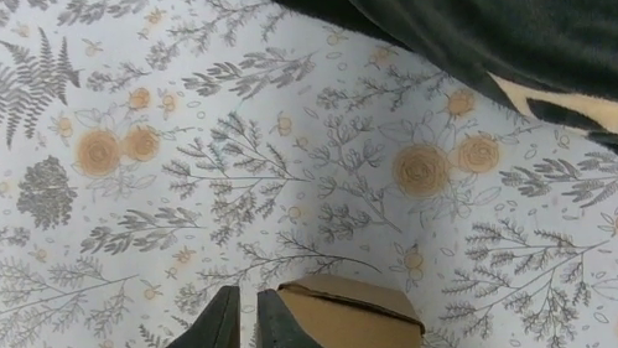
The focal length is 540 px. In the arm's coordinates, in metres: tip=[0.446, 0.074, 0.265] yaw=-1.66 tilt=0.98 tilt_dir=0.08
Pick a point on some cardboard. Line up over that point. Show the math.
Cardboard: pixel (356, 316)
Going straight down, the gripper lands at: (339, 287)
Gap right in the picture: about 0.026 m
Gap up in the picture: about -0.009 m
Picture right, in the arm's axes = (cos(yaw), sin(yaw)) = (cos(-1.66), sin(-1.66)) = (-0.089, -0.996)
Picture up, in the arm's axes = (-sin(yaw), cos(yaw)) = (0.996, -0.089)
Move = gap right * picture right + gap up * picture up = 0.026 * (-0.089, -0.996) + (-0.009) * (0.996, -0.089) = (-0.011, -0.025) m
New position = tip + move = (0.446, 0.074) + (-0.011, -0.025) = (0.435, 0.049) m
Distance to move = sqrt((-0.011)^2 + (-0.025)^2) = 0.027 m
Lined up to begin with (within 0.02 m)? 0.027 >= 0.02, so no
